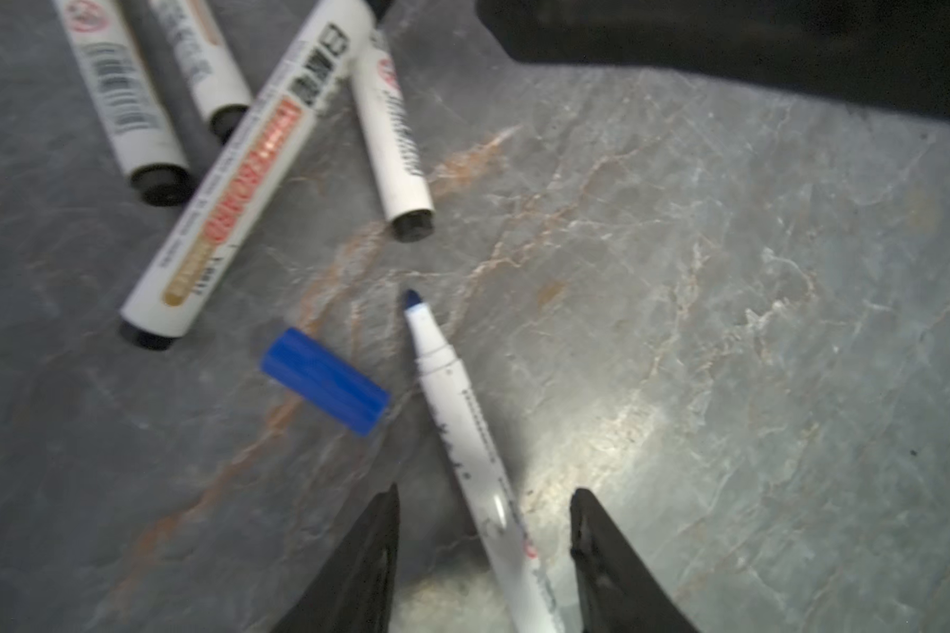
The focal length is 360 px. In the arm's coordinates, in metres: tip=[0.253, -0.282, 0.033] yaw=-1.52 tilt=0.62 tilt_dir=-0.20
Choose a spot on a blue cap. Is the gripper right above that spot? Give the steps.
Blue cap: at (325, 380)
Spot straight below the gripper: (467, 501)
Offset right in the picture: about -0.039 m
Offset up in the picture: about 0.033 m
Picture right, in the arm's axes = (cos(yaw), sin(yaw)) = (cos(-1.52), sin(-1.52)) = (0.051, -0.999)
Picture up, in the arm's axes = (-sin(yaw), cos(yaw)) = (0.999, 0.051)
Move = offset right * picture right + offset up * picture up = -0.039 * (0.051, -0.999) + 0.033 * (0.999, 0.051) = (0.031, 0.041) m
New position = tip + move = (0.253, -0.282) + (0.031, 0.041) = (0.284, -0.241) m
Distance to move = sqrt(0.031^2 + 0.041^2) = 0.051 m
Lined up (within 0.02 m)? 0.051 >= 0.02, so no
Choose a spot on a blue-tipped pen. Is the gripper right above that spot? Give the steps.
Blue-tipped pen: at (460, 438)
Spot straight below the gripper: (467, 501)
Offset right in the picture: about -0.002 m
Offset up in the picture: about 0.016 m
Picture right, in the arm's axes = (cos(yaw), sin(yaw)) = (cos(-1.52), sin(-1.52)) = (0.051, -0.999)
Picture up, in the arm's axes = (-sin(yaw), cos(yaw)) = (0.999, 0.051)
Move = offset right * picture right + offset up * picture up = -0.002 * (0.051, -0.999) + 0.016 * (0.999, 0.051) = (0.016, 0.003) m
New position = tip + move = (0.253, -0.282) + (0.016, 0.003) = (0.269, -0.279) m
Distance to move = sqrt(0.016^2 + 0.003^2) = 0.016 m
Lined up (within 0.02 m)? 0.016 < 0.02, so yes
